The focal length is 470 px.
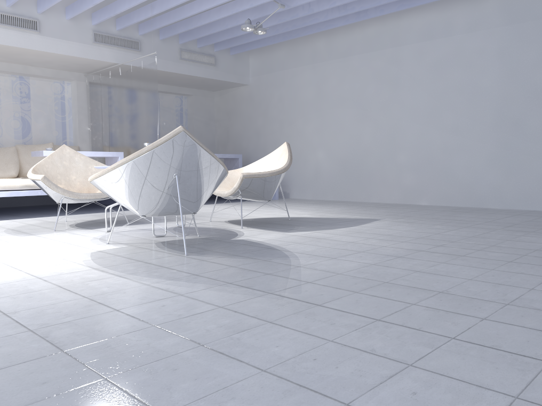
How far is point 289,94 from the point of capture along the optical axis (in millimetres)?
7822

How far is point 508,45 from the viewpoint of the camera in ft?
17.9

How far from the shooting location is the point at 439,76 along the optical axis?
6036 millimetres

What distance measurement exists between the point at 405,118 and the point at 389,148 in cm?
47

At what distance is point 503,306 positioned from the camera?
5.58 feet

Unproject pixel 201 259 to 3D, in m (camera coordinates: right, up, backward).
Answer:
(-0.39, -0.32, -2.65)

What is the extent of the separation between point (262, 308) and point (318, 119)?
6024mm

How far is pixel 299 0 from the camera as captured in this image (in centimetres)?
564

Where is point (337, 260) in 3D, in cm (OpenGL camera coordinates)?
(37, -31, -258)

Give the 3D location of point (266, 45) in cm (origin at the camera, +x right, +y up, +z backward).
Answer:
(-6, 251, -749)

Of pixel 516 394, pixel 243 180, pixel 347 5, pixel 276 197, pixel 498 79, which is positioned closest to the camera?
pixel 516 394

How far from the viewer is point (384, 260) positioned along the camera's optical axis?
8.38 ft

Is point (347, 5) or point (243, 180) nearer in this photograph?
point (243, 180)

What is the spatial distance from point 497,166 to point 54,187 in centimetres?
480

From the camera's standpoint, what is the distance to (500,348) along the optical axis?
4.31 feet

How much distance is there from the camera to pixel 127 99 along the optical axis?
652 cm

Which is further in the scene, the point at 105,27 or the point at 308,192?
the point at 308,192

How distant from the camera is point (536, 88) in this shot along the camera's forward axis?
5.27 metres

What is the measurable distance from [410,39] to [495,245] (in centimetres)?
412

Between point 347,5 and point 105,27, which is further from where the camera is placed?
point 105,27

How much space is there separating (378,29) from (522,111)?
90.2 inches

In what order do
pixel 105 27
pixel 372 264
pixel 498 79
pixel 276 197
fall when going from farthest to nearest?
1. pixel 276 197
2. pixel 105 27
3. pixel 498 79
4. pixel 372 264

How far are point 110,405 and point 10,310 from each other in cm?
92
